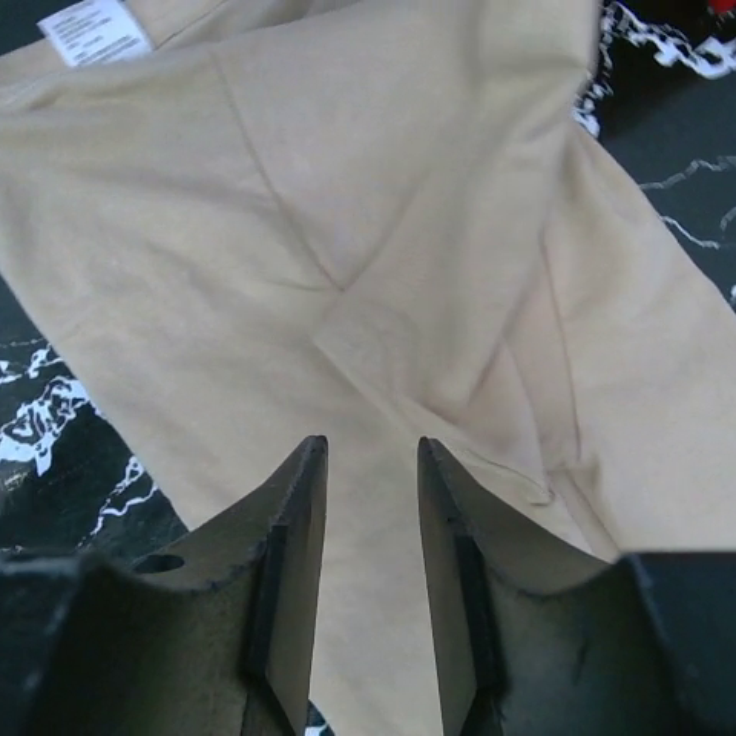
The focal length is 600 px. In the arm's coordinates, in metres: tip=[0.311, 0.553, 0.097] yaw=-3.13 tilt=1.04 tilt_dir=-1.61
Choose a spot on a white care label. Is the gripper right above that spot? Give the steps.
White care label: at (97, 31)
Going straight down, the gripper lands at: (357, 460)
Gap right in the picture: about -0.099 m
Gap up in the picture: about 0.161 m
Picture right, in the arm's axes = (cos(yaw), sin(yaw)) = (cos(-3.13), sin(-3.13)) = (-1.000, -0.012)
Picture up, in the arm's axes = (-sin(yaw), cos(yaw)) = (0.012, -1.000)
Move = gap right * picture right + gap up * picture up = -0.099 * (-1.000, -0.012) + 0.161 * (0.012, -1.000) = (0.101, -0.160) m
Goal = tip + move = (0.311, 0.553) + (0.101, -0.160) = (0.412, 0.393) m
Distance to move = sqrt(0.101^2 + (-0.160)^2) = 0.189 m
Lined up (within 0.02 m)? 0.189 >= 0.02, so no
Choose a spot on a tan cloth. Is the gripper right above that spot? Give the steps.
Tan cloth: at (342, 223)
Going straight down, the gripper lands at: (357, 460)
Gap right in the picture: about -0.006 m
Gap up in the picture: about 0.087 m
Picture right, in the arm's axes = (cos(yaw), sin(yaw)) = (cos(-3.13), sin(-3.13)) = (-1.000, -0.012)
Picture up, in the arm's axes = (-sin(yaw), cos(yaw)) = (0.012, -1.000)
Move = gap right * picture right + gap up * picture up = -0.006 * (-1.000, -0.012) + 0.087 * (0.012, -1.000) = (0.007, -0.087) m
Goal = tip + move = (0.311, 0.553) + (0.007, -0.087) = (0.318, 0.466) m
Distance to move = sqrt(0.007^2 + (-0.087)^2) = 0.087 m
Lined up (within 0.02 m)? 0.087 >= 0.02, so no
